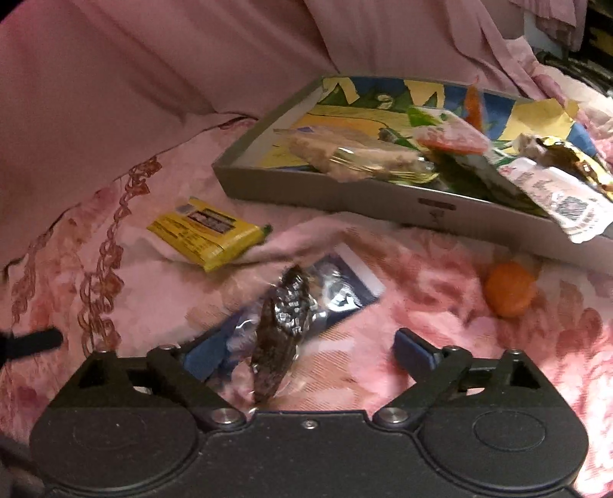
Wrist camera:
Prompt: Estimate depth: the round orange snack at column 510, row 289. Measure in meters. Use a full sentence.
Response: The camera is separated from the round orange snack at column 510, row 289 by 0.139 meters.

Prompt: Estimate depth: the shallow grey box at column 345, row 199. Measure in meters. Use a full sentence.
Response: From the lens, the shallow grey box at column 345, row 199 is about 0.195 meters away.

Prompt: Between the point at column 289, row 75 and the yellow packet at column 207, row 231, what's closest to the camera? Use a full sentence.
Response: Between the point at column 289, row 75 and the yellow packet at column 207, row 231, the one that comes first in depth is the yellow packet at column 207, row 231.

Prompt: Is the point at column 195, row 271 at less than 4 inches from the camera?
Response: No

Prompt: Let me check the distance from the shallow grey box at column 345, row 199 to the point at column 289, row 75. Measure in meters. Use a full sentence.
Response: The real-world distance between the shallow grey box at column 345, row 199 and the point at column 289, row 75 is approximately 0.323 meters.

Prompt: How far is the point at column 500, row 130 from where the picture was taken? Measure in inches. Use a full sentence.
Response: In this image, the depth of the point at column 500, row 130 is roughly 10.0 inches.

